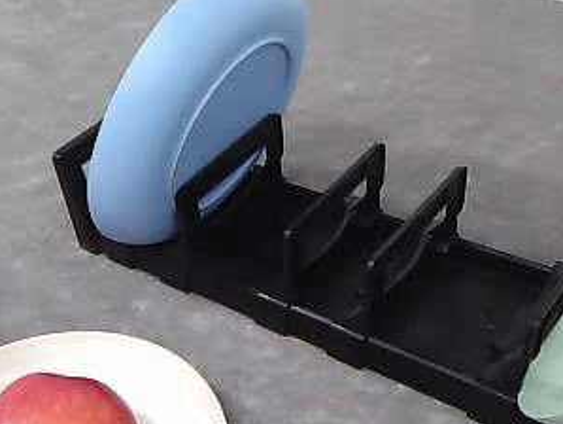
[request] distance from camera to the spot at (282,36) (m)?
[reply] 0.519 m from the camera.
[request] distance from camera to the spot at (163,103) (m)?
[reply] 0.454 m from the camera.
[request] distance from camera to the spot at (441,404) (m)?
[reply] 0.462 m from the camera.
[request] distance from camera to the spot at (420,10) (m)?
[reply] 0.845 m from the camera.
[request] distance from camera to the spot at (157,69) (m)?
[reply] 0.447 m from the camera.
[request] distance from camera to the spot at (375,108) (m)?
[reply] 0.710 m from the camera.
